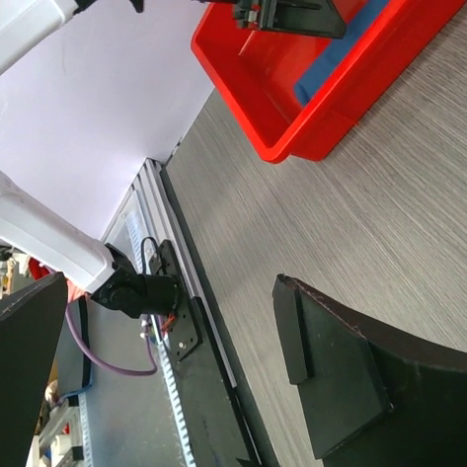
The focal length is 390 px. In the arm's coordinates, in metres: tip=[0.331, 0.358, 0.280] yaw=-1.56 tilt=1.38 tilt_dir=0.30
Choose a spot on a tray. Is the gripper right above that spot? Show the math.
Tray: pixel (274, 99)
Where the gripper would land: (459, 330)
Offset right in the picture ≈ -0.144 m
Offset up in the picture ≈ 0.306 m
Picture right, in the arm's axes = (cos(yaw), sin(yaw)) = (cos(-1.56), sin(-1.56)) = (0.011, -1.000)
Picture up, in the arm's axes = (-sin(yaw), cos(yaw)) = (1.000, 0.011)
Move = offset right × picture right + offset up × picture up = -0.144 × (0.011, -1.000) + 0.306 × (1.000, 0.011) = (0.304, 0.147) m
New position = tip + move = (0.331, 0.358) + (0.304, 0.147) = (0.635, 0.505) m
Distance to move = √(0.304² + 0.147²) = 0.338 m
Lined up (within 0.02 m)? 0.338 ≥ 0.02, so no
